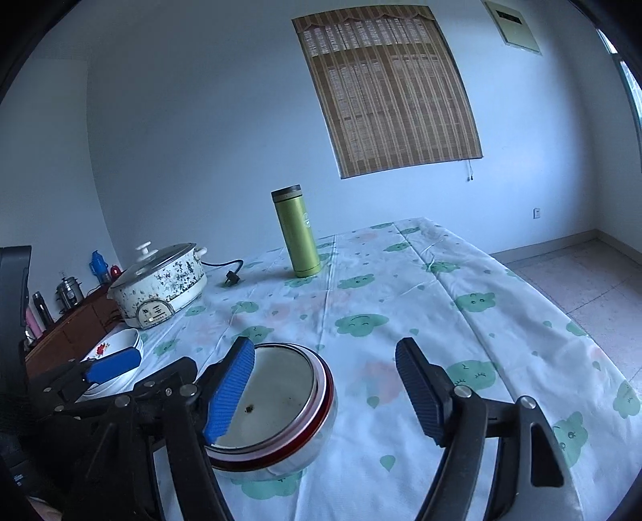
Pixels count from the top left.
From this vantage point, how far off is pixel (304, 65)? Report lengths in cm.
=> Roughly 132.7cm
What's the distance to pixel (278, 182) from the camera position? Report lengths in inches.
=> Roughly 67.7in
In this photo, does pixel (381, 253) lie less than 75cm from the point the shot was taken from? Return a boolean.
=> True
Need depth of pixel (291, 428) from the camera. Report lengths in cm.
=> Roughly 12.1cm
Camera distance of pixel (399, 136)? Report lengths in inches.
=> Roughly 61.1in
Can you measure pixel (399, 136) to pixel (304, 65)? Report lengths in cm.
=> Roughly 90.8cm
